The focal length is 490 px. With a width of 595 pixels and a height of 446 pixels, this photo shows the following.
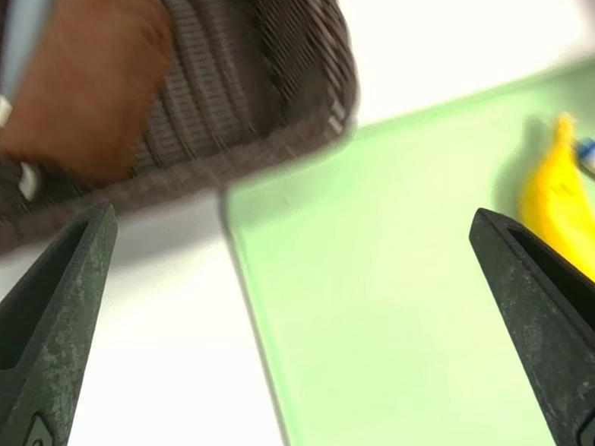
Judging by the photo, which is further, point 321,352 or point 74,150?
point 321,352

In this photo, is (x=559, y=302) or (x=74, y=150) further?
(x=74, y=150)

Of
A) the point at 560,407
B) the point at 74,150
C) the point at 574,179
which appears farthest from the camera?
the point at 574,179

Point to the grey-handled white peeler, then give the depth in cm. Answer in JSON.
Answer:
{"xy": [11, 73], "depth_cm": 29.8}

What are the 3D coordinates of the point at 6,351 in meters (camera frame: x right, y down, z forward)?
(-0.048, 0.021, 0.076)

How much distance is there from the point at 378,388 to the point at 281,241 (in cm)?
11.3

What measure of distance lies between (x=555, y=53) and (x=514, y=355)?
20.1cm

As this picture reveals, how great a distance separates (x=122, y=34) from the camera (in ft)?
0.94

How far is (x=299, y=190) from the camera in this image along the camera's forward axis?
33.7cm

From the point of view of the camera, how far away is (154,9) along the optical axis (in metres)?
0.30

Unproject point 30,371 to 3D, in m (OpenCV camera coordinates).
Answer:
(-0.041, 0.023, 0.070)

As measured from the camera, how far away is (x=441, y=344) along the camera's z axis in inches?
12.56

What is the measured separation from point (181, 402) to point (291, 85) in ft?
0.73

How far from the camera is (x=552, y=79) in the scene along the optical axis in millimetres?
339

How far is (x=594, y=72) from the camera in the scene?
33.9cm

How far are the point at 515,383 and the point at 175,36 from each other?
323mm

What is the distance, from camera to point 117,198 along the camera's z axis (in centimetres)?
23.7

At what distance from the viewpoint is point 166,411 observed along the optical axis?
32.1 cm

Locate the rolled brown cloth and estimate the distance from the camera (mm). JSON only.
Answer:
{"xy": [88, 73], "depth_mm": 279}
